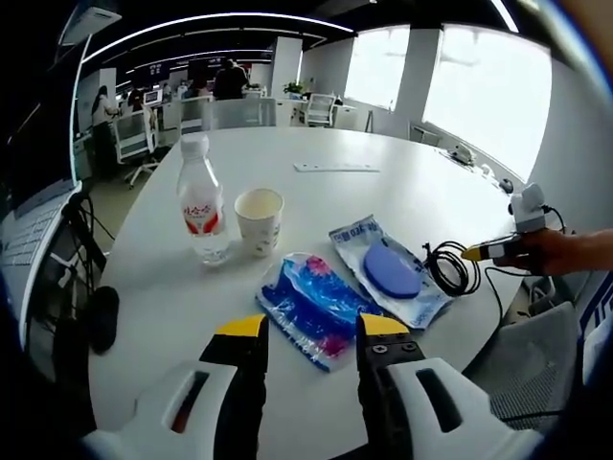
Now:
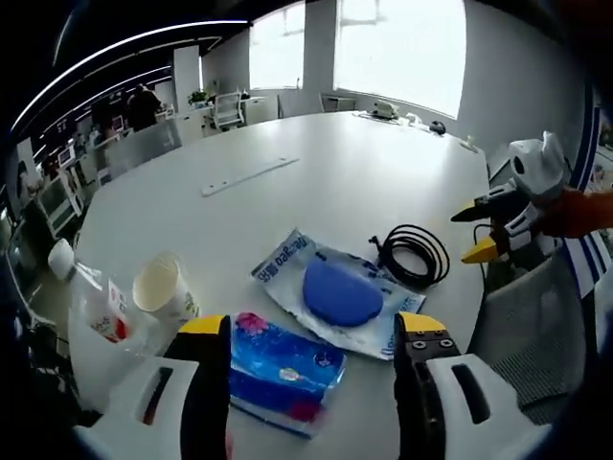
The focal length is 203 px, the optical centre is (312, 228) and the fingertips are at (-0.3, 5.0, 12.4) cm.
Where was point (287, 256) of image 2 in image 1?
[360, 232]
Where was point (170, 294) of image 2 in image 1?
[271, 214]
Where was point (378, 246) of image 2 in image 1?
[428, 252]
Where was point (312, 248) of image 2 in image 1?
[380, 234]
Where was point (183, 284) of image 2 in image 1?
[280, 215]
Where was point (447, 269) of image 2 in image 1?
[476, 289]
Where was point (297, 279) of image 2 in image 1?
[362, 250]
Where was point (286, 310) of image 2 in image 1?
[348, 267]
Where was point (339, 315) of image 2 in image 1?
[386, 285]
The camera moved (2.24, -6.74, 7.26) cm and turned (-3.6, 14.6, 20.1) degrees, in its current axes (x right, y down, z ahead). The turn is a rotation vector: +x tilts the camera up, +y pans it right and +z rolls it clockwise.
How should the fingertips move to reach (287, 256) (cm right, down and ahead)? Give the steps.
Match in image 1: (360, 232)
Lens distortion: small
Without the rotation = (360, 232) rotated by (3.6, -14.6, -20.1) degrees = (305, 212)
Disparity in y = 212 − 256 = -44 px
Pixels from centre = 212 − 228 = -16 px
Depth = (focal length × move down − pixels from centre × move ahead) / disparity = (203 × (-6.74) − (-16) × 7.26) / (-44) = (-1368.22 − (-116.16)) / (-44) = -1252.06 / (-44) = 28.5 cm
Right of the camera = (x − centre x) × depth / focal length = (287 − 312) × 28.5 / 203 = -3.5 cm
Down from the camera = (y − centre y) × depth / focal length = (256 − 228) × 28.5 / 203 = 3.9 cm
From the fingertips = (right, down, depth) − fingertips = (-3.5, 3.9, 28.5) − (-0.3, 5.0, 12.4) = (-3.2, -1.1, 16.1) cm
Is that point where the fingertips would close? no
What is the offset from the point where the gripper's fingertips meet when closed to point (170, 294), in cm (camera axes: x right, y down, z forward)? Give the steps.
Match in image 1: (271, 214)
Lens distortion: too large to triangulate
Depth ≈ 15.4 cm
Right of the camera ≈ -13.8 cm
Down from the camera ≈ 6.4 cm
From the fingertips = (right, down, depth) − fingertips = (-13.8, 6.4, 15.4) − (-0.3, 5.0, 12.4) = (-13.5, 1.4, 3.0) cm
Is that point where the fingertips would close? no
